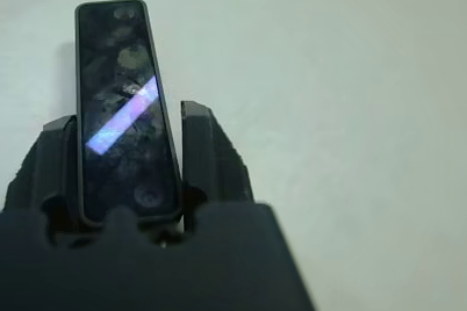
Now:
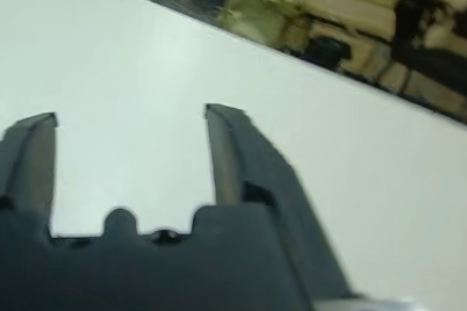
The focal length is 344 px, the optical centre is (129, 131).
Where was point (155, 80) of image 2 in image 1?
out of view
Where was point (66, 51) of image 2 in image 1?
out of view
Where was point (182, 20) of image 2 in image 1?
out of view
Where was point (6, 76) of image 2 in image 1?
out of view
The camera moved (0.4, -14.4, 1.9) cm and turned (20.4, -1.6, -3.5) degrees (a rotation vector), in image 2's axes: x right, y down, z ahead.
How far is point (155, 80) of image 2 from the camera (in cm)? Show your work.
Same point in image 1: out of view, so can't triangulate
Depth ~ 44.7 cm
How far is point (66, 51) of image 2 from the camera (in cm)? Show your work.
Same point in image 1: out of view, so can't triangulate
Depth ~ 48.3 cm
